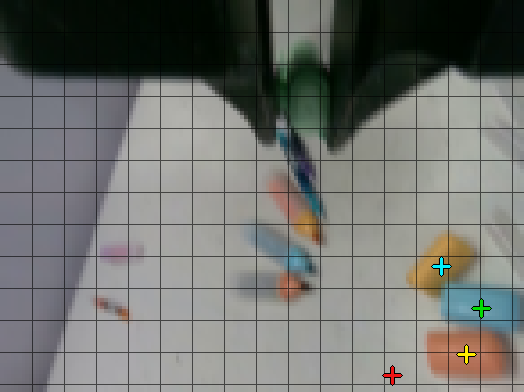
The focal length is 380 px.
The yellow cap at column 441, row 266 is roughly 1 in across.
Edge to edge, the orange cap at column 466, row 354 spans 1 in.
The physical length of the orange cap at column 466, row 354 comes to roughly 2 in.
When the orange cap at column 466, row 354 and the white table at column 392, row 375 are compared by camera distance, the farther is the white table.
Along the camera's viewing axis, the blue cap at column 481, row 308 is 8 in out.
